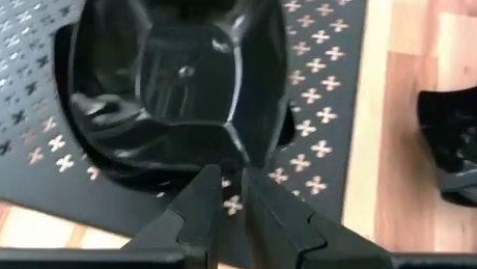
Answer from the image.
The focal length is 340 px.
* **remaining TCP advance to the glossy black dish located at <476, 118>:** 15.1 cm.
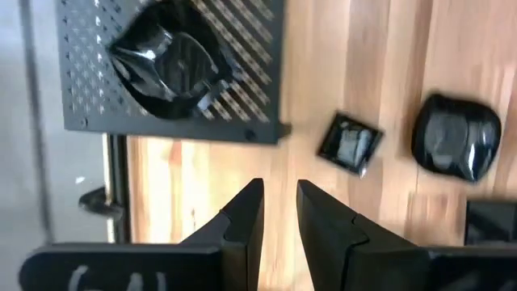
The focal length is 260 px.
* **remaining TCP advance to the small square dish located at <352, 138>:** 20.6 cm.
